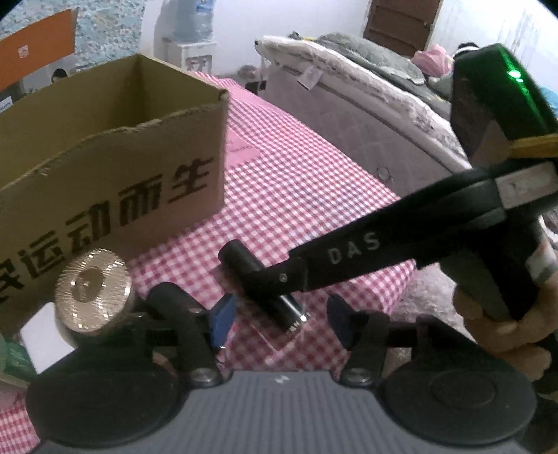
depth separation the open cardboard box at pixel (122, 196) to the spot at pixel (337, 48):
479 mm.
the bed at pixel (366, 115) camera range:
513 mm.
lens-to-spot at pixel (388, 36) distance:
2025 mm.
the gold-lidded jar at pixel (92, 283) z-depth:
114 mm.
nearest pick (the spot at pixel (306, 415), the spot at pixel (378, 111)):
The spot at pixel (306, 415).
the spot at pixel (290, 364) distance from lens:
149 mm.
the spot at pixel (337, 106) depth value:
559 mm.
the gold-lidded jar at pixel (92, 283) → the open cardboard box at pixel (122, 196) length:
53 mm.
